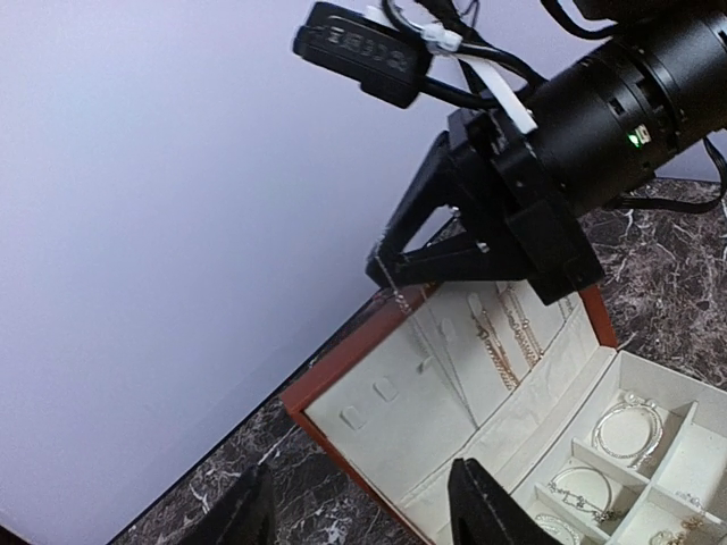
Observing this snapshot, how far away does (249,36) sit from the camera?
47.1cm

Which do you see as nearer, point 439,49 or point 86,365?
point 439,49

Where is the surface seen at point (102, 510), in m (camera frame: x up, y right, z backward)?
(-0.360, -0.383, -0.431)

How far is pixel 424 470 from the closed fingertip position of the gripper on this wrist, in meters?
0.17

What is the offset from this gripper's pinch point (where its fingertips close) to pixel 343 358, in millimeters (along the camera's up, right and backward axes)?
(9, -8, -115)

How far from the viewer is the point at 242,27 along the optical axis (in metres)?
0.46

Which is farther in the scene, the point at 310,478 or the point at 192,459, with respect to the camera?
the point at 192,459

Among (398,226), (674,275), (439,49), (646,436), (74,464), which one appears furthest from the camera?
(74,464)

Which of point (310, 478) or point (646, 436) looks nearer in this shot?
point (646, 436)

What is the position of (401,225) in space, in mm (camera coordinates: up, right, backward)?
(21, 21, -170)

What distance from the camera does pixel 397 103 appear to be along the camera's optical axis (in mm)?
136

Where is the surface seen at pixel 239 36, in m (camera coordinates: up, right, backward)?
(0.333, -0.162, -0.462)

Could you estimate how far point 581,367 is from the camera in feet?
0.95

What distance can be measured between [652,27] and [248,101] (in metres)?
0.49

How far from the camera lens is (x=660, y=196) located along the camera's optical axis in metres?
0.48

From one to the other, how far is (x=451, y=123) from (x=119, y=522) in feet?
2.23

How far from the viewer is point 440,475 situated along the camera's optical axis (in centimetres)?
24.4

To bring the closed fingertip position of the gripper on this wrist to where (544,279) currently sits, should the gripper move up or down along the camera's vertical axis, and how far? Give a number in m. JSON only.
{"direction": "up", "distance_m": 0.052}

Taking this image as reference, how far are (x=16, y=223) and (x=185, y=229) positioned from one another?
0.743 ft

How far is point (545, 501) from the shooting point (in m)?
0.26

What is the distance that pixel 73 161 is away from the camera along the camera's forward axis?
0.37m

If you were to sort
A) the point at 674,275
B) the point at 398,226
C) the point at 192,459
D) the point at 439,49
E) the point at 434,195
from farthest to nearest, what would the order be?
the point at 192,459
the point at 674,275
the point at 398,226
the point at 434,195
the point at 439,49

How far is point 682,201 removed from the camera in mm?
430

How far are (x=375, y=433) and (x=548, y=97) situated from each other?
202 mm

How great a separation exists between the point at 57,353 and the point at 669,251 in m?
0.80

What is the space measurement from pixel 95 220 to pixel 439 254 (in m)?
0.42

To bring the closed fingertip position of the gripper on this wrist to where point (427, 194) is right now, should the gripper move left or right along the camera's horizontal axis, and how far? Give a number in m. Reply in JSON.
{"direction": "right", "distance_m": 0.027}
